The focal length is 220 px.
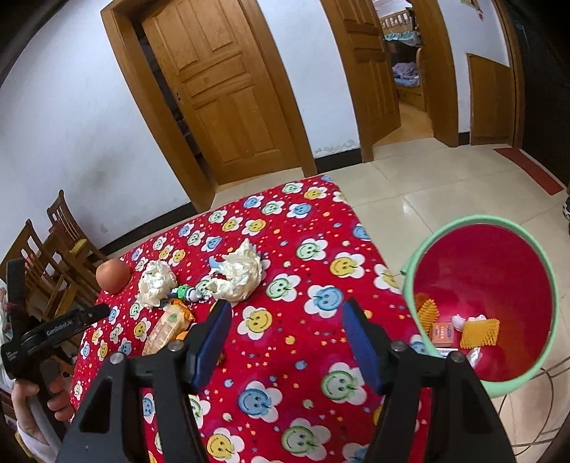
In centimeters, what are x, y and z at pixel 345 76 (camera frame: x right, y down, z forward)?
(37.1, -106.6, 101.0)

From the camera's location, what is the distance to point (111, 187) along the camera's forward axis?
1360 mm

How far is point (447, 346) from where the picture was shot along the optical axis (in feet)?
0.986

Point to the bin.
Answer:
(488, 299)

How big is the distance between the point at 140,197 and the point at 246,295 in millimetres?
1770

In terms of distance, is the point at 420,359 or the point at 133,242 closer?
the point at 420,359

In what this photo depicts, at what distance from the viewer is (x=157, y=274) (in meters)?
0.261

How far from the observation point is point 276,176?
1662 millimetres

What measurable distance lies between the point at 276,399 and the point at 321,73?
1.475 m

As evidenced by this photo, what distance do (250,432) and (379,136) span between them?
2.116 meters

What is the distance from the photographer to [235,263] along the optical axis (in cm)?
23.1

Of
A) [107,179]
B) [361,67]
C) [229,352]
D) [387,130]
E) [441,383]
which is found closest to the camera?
[441,383]

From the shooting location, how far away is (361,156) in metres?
1.424

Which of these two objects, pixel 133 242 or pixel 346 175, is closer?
pixel 346 175

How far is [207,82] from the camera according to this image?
3.939 ft

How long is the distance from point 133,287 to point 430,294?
545 millimetres

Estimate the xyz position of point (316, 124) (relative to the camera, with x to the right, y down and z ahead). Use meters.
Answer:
(0.206, -0.803, 1.249)

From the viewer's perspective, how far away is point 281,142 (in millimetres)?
1520

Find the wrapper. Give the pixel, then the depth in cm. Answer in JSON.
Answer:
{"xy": [169, 324], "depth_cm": 21.8}
